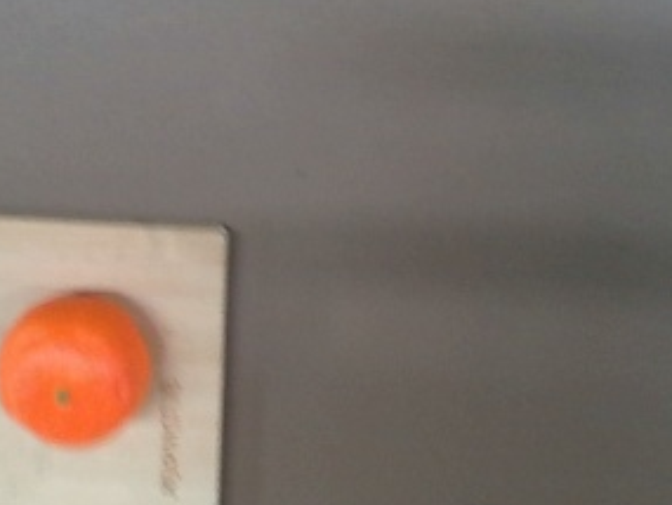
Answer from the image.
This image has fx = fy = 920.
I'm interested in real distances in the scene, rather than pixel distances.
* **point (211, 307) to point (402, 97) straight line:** 14.6 cm
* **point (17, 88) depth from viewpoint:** 45.0 cm
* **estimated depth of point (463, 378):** 50.8 cm
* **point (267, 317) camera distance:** 49.3 cm
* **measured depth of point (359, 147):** 46.7 cm
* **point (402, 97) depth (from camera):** 46.1 cm
